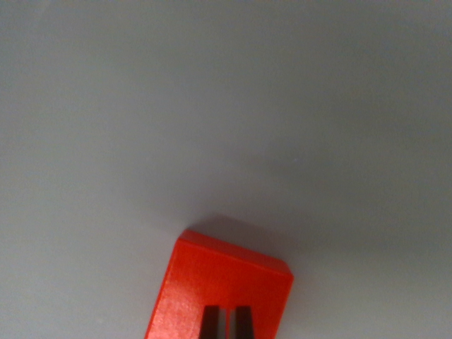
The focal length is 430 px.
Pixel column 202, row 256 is 0.8 inches above the table.
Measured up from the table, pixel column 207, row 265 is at 0.8 inches.
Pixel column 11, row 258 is 0.0 inches above the table.
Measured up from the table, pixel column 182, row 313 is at 0.8 inches.
